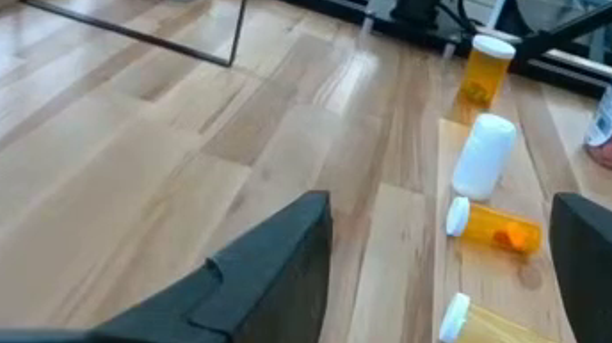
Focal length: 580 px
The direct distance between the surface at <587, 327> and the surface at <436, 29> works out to 66cm.
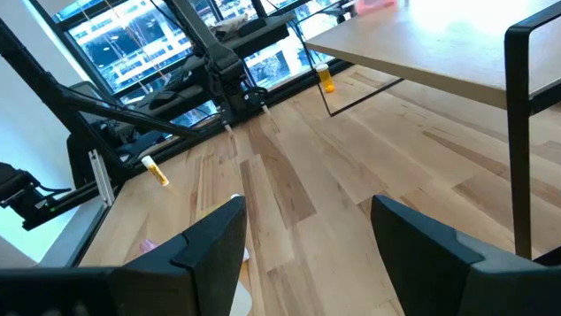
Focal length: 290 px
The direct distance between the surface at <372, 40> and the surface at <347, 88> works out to 30cm.
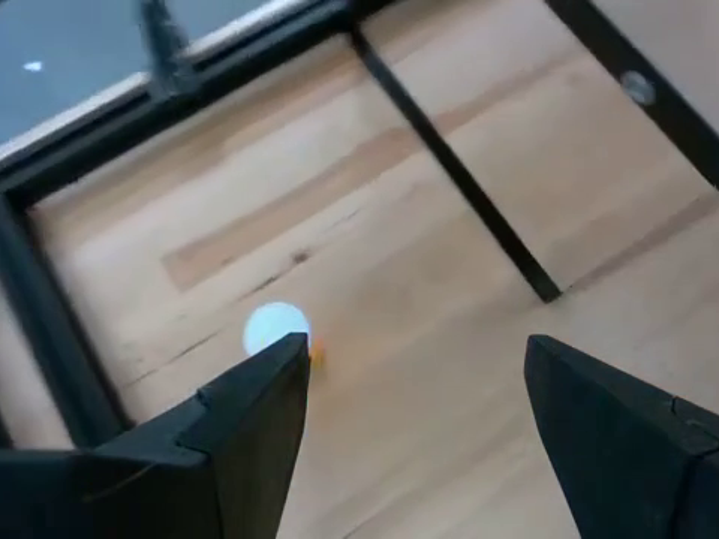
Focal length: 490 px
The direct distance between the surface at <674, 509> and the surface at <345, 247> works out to 22cm.
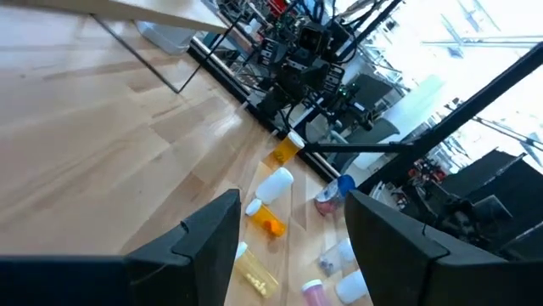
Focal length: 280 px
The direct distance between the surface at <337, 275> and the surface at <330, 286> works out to 4cm.
